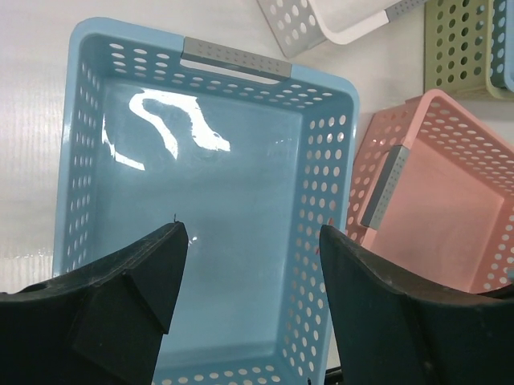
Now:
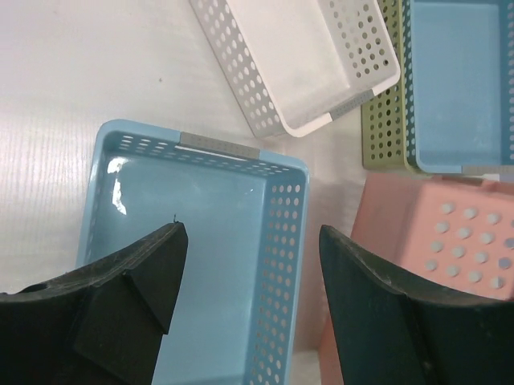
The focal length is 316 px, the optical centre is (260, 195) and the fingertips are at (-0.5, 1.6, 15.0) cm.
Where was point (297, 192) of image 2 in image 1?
[342, 125]
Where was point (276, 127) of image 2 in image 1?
[312, 33]
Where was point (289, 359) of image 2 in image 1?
[329, 328]
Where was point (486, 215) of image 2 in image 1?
out of view
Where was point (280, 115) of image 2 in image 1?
[317, 14]
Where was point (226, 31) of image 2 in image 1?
out of view
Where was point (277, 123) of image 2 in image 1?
[313, 27]
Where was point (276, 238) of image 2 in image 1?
[313, 200]
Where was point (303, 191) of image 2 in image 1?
[350, 123]
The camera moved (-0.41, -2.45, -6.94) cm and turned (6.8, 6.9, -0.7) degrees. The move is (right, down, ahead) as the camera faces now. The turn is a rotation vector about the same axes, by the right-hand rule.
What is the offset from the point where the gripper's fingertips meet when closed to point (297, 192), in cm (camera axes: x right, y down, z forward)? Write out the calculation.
Same point in image 1: (342, 125)
Lens distortion: small
Without the rotation = (342, 125) rotated by (-6.8, -6.9, 0.7) degrees = (302, 165)
Shift in y = 165 − 192 = -27 px
Pixels from centre = 165 − 195 = -30 px
Depth = (focal length × move down − pixels from centre × move ahead) / shift = (316 × (-2.45) − (-30) × (-6.94)) / (-27) = (-774.2 − 208.2) / (-27) = -982.4 / (-27) = 36.4 cm
Right of the camera = (x − centre x) × depth / focal length = (297 − 260) × 36.4 / 316 = 4.3 cm
Down from the camera = (y − centre y) × depth / focal length = (192 − 195) × 36.4 / 316 = -0.3 cm
Offset = (right, down, depth) − fingertips = (4.3, -0.3, 36.4) − (-0.5, 1.6, 15.0) = (4.8, -1.9, 21.4) cm
Between the fingers? no
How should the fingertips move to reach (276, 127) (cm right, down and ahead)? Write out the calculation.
Same point in image 1: (312, 33)
Lens distortion: small
Without the rotation = (312, 33) rotated by (-6.8, -6.9, 0.7) degrees = (273, 80)
Shift in y = 80 − 127 = -47 px
Pixels from centre = 80 − 195 = -115 px
Depth = (focal length × move down − pixels from centre × move ahead) / shift = (316 × (-2.45) − (-115) × (-6.94)) / (-47) = (-774.2 − 798.1) / (-47) = -1572.3 / (-47) = 33.5 cm
Right of the camera = (x − centre x) × depth / focal length = (276 − 260) × 33.5 / 316 = 1.7 cm
Down from the camera = (y − centre y) × depth / focal length = (127 − 195) × 33.5 / 316 = -7.2 cm
Offset = (right, down, depth) − fingertips = (1.7, -7.2, 33.5) − (-0.5, 1.6, 15.0) = (2.2, -8.8, 18.5) cm
Between the fingers? no
